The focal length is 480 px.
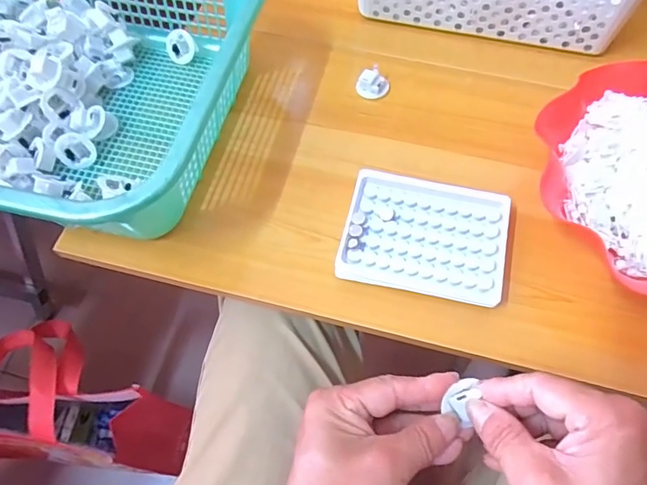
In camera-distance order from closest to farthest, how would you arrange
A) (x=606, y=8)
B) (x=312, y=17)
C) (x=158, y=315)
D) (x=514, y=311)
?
(x=514, y=311), (x=606, y=8), (x=312, y=17), (x=158, y=315)

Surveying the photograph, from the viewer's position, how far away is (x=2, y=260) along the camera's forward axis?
3.730 ft

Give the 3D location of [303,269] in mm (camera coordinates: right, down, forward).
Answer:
(-16, 23, 409)

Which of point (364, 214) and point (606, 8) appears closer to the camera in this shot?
point (364, 214)

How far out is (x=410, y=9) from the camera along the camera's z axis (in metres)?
0.51

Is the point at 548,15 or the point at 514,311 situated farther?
the point at 548,15

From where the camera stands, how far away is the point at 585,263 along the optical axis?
38.5cm

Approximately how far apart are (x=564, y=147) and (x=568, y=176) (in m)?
0.03

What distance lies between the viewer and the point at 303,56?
52.1 centimetres

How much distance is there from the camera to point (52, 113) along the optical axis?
453 mm

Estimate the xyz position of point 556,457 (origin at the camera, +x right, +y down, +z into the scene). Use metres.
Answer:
(0.118, 0.109, 0.237)

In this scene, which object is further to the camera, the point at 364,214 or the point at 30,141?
the point at 30,141

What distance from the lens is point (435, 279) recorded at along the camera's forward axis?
378 millimetres

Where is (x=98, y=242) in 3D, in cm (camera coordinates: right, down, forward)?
(-19.8, 0.0, 43.7)

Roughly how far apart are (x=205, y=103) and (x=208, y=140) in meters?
0.08

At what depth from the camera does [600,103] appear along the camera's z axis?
408 mm

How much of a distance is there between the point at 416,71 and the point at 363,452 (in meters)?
0.39

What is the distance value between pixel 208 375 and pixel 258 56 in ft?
1.09

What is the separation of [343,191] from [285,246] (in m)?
0.07

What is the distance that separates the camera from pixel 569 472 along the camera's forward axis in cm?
22.8

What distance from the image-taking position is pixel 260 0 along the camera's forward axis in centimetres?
41.8

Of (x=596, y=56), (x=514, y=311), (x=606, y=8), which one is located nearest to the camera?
(x=514, y=311)

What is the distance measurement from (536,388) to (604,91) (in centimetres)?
29.5
